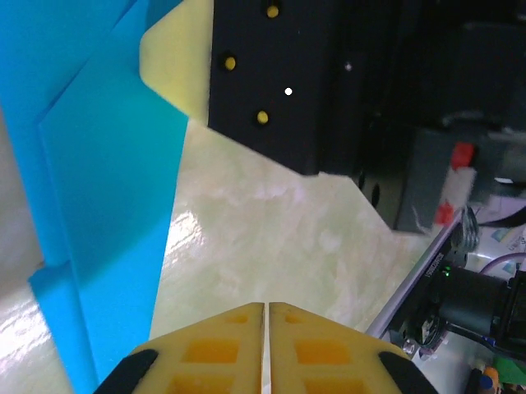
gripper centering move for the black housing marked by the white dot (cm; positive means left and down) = [-1, -5]
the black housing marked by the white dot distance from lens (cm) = 9
